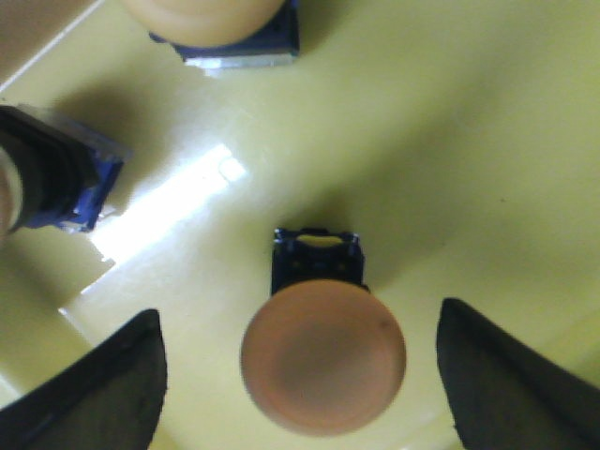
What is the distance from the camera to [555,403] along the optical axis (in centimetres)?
7.0

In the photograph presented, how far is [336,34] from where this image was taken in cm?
16.3

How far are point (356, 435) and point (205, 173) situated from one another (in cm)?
12.7

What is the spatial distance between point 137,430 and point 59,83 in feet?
0.423

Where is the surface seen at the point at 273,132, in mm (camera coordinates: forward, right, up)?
(172, -11, 31)

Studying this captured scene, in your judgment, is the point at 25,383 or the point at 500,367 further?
the point at 25,383

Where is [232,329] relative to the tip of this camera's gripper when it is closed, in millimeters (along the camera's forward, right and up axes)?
(72, -30, -15)

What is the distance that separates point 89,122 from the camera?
0.171 m

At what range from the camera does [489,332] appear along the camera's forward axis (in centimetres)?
9.5

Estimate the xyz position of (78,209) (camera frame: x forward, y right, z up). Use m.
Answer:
(0.150, -0.073, 0.002)

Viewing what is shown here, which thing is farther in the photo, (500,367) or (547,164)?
(547,164)

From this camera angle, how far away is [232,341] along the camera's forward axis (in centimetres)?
19.0

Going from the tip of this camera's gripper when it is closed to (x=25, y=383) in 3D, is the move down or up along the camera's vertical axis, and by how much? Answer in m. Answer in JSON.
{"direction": "down", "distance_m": 0.029}

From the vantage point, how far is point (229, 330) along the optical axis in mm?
189

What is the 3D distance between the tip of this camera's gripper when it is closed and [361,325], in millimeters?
20

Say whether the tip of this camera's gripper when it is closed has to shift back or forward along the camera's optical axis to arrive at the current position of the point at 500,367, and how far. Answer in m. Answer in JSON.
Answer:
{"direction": "back", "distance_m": 0.031}

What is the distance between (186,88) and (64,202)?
0.059m

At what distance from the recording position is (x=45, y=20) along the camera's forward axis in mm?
158

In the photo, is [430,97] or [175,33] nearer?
[175,33]

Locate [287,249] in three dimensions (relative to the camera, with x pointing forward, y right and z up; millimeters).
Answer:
(139, -5, -11)

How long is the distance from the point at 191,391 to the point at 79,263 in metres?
0.070

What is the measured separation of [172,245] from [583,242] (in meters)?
0.160

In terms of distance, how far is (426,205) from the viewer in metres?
0.175

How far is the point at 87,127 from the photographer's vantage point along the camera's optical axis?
16.8cm

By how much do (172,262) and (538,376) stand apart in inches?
5.49
